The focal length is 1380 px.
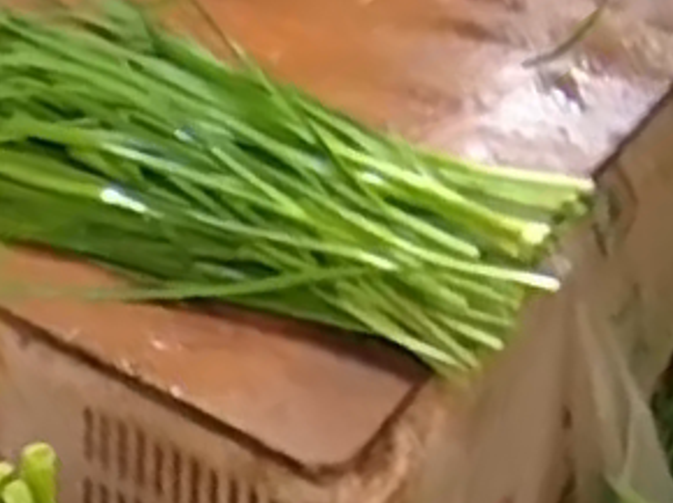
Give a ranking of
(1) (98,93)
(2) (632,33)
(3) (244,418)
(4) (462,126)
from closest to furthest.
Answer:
1. (3) (244,418)
2. (1) (98,93)
3. (4) (462,126)
4. (2) (632,33)

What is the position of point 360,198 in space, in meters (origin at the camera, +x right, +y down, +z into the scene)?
(0.011, -0.026, 0.672)

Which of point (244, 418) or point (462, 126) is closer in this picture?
point (244, 418)

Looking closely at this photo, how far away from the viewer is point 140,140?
2.298 ft

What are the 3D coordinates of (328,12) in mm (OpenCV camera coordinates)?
(-6, -153, 897)

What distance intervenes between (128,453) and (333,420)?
11.9 cm

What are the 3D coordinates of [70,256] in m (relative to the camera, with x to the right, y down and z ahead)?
(-0.137, 0.002, 0.702)

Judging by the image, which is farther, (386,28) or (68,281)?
(386,28)

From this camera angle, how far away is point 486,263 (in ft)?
2.128

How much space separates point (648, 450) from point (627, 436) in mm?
19

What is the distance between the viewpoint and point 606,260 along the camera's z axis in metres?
0.818

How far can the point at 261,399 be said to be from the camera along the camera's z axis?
64.1 cm

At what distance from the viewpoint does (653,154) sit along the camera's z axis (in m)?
0.836

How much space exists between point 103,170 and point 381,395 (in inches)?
7.31

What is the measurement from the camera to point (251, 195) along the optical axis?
67.5cm

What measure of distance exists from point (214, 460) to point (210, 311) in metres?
0.075

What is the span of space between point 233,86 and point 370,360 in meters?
0.162

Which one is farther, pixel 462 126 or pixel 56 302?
pixel 462 126

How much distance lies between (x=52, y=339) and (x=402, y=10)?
1.204 feet

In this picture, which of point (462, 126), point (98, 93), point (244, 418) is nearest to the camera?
point (244, 418)

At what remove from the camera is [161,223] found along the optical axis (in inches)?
27.07

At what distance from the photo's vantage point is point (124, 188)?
2.282ft

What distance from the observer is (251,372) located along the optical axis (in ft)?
2.144
